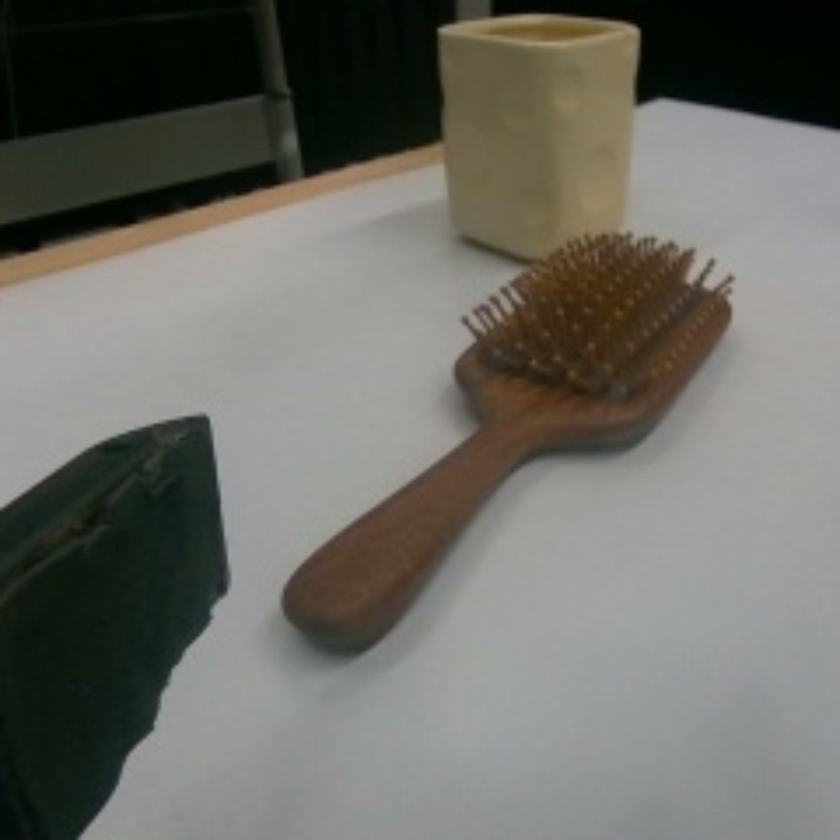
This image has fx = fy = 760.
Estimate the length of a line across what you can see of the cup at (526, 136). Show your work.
Physical size ≈ 9.9 cm
Endpoints: (442, 136), (631, 136)
Size in the image = 631 - 442 = 189 px
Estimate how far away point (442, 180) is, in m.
0.524
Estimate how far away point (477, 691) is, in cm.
18.9
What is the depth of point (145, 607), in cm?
7.4
